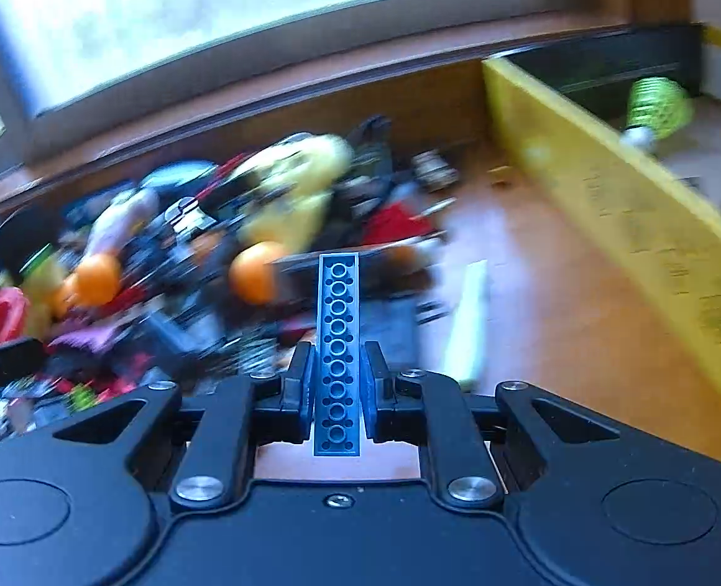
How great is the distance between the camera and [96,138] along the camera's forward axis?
44.1 cm

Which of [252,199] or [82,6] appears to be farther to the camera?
[82,6]

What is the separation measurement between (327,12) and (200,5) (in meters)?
0.142

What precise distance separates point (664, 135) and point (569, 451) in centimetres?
42.7

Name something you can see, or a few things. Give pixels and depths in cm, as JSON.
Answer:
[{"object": "yellow box", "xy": [652, 236], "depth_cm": 23.1}, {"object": "blue studded brick", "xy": [339, 354], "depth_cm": 12.8}, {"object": "counter", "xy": [528, 273], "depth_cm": 30.5}]

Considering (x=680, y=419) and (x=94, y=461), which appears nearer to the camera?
(x=94, y=461)

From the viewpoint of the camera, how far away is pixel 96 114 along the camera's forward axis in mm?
445

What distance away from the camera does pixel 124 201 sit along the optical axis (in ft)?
1.176

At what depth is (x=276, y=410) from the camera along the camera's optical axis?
0.306ft

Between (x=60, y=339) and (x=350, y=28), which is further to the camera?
(x=350, y=28)

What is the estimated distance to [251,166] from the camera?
0.348 m

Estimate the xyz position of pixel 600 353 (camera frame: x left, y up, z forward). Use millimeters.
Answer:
(-141, -38, 248)

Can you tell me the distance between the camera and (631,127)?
36.6 centimetres

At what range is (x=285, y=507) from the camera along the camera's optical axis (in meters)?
0.056

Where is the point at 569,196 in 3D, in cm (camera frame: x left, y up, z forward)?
(-15.9, 7.0, 32.2)

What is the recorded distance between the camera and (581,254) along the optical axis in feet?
1.001

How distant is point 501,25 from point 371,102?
0.185 meters

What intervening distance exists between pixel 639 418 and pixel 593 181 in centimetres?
15.5
